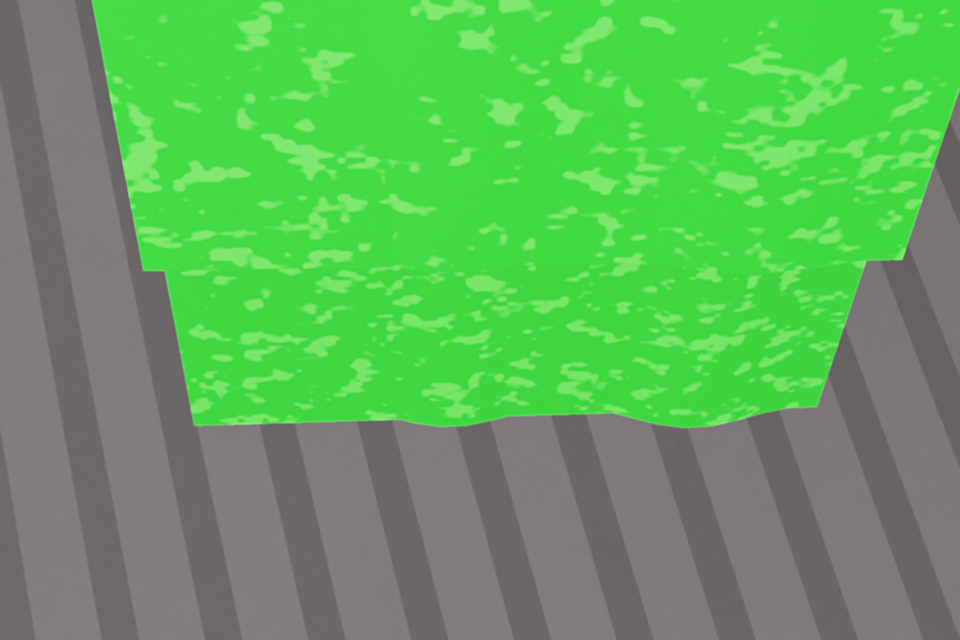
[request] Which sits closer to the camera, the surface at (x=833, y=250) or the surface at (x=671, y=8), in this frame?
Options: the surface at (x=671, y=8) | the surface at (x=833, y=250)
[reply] the surface at (x=671, y=8)
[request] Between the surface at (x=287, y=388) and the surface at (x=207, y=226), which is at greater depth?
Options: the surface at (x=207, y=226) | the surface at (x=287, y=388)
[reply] the surface at (x=287, y=388)
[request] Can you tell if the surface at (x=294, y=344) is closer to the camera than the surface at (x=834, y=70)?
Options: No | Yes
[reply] No
